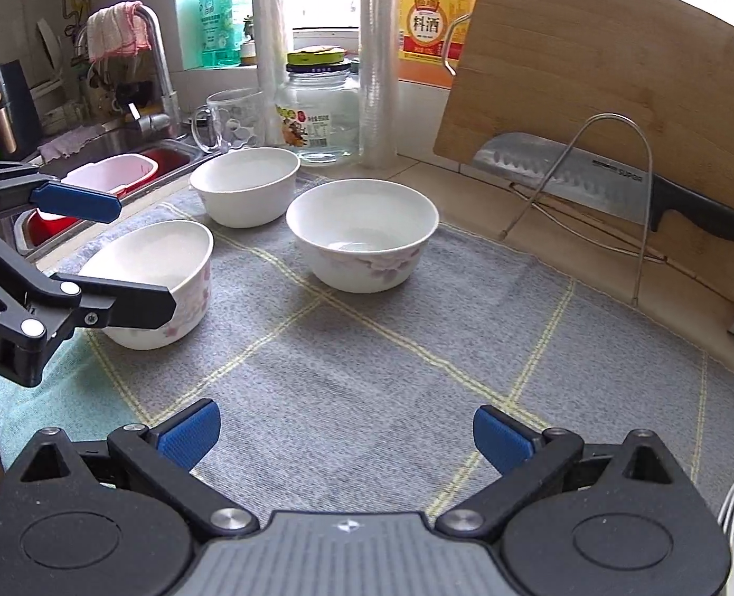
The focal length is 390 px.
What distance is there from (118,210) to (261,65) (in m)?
0.374

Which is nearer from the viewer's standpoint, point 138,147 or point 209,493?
point 209,493

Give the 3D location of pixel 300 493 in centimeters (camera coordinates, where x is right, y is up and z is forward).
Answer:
(-3.3, -10.0, 18.1)

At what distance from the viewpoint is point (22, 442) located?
17.6cm

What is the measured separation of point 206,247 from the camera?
0.844ft

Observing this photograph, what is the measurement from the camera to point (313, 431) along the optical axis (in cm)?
21.0

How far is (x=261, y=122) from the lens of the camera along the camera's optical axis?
18.81 inches

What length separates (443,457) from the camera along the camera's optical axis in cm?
19.7

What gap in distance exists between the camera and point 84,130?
772 millimetres

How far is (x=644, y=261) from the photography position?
1.151 ft

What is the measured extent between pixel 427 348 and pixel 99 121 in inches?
45.35

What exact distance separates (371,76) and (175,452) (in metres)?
0.440

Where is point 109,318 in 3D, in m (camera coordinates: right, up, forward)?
(-0.101, -0.007, 0.130)

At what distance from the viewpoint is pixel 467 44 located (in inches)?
12.91

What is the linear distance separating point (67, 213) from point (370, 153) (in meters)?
0.365

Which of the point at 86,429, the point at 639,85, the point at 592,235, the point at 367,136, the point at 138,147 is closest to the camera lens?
the point at 86,429

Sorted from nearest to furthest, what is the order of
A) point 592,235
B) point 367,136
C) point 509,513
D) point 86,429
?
point 509,513 → point 86,429 → point 592,235 → point 367,136

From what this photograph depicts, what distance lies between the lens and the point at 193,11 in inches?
24.25

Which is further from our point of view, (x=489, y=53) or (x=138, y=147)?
(x=138, y=147)

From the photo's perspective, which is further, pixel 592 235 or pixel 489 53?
pixel 592 235

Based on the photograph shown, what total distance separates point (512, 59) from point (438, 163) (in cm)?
19.6

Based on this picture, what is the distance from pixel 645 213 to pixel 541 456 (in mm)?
295

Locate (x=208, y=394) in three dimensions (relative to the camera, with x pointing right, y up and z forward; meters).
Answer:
(-0.098, -0.059, 0.224)
